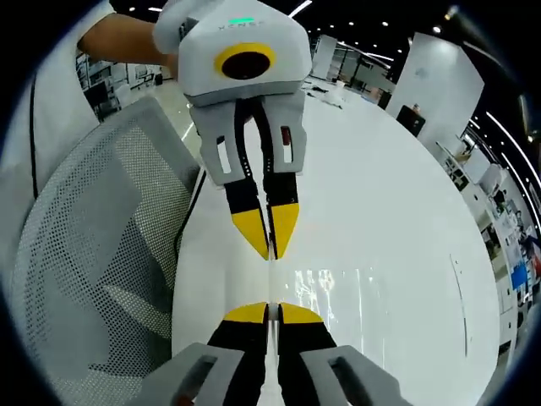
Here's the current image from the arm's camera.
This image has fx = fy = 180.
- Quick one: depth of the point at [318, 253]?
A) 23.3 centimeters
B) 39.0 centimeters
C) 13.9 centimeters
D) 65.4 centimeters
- A
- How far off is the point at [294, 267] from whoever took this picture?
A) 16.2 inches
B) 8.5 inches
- B
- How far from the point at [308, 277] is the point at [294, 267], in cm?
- 2.2 centimeters
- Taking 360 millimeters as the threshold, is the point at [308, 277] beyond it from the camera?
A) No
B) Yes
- A
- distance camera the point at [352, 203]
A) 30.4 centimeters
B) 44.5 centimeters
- A
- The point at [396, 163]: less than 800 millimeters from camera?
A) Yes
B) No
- A
